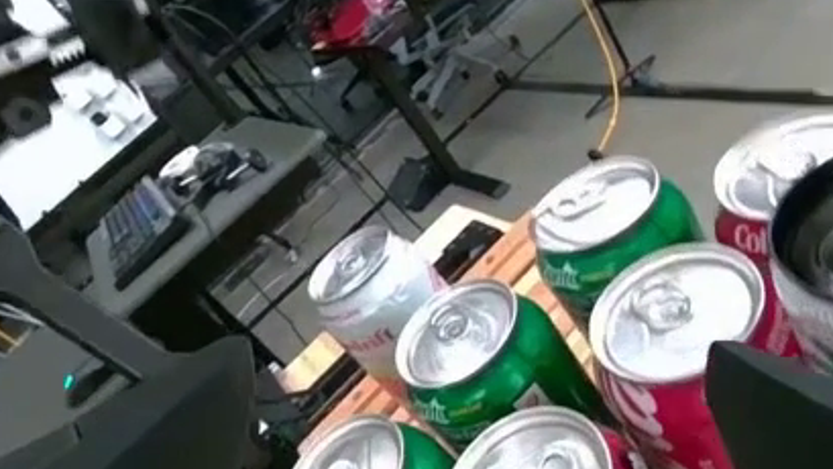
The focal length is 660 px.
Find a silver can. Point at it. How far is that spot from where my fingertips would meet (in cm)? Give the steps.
Where the fingertips would meet: at (499, 362), depth ≈ 10.9 cm
Silver can: at (373, 280), depth ≈ 32.7 cm
Ahead = object depth - fingertip depth = 32.7 - 10.9 = 21.8 cm
Right of the fingertips ≈ -4.1 cm
Down from the fingertips ≈ -0.3 cm
Straight-line distance = √(ahead² + right² + down²) = √(21.8² + (-4.1)² + (-0.3)²) = 22.2 cm
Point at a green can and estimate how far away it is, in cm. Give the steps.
Position in the image: (614, 213)
Edges: (544, 279), (667, 182)
Size in the image = √((667 - 544)² + (279 - 182)²) = 157 px
True size ≈ 6.1 cm
Depth = focal length × true size / size in the image = 660 × 6.1 / 157 = 25.6 cm
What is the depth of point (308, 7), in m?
2.75
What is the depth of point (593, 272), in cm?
25.1
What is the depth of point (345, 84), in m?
3.90
